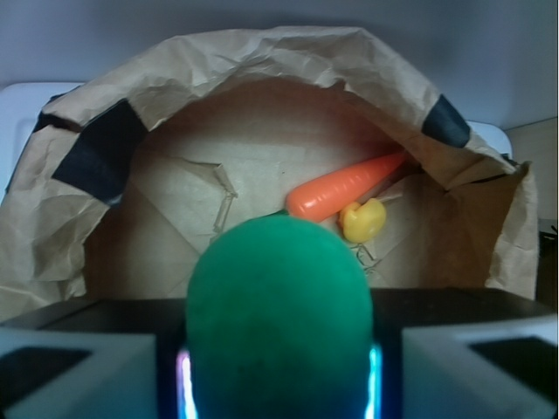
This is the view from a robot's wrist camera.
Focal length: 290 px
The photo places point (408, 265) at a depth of 8.7 inches.
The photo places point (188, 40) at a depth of 4.5 inches.
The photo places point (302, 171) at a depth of 8.1 inches.
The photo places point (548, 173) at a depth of 7.5 inches.
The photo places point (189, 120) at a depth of 7.4 inches.
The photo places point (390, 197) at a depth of 7.8 inches.
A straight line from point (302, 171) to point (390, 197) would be 2.5 inches long.
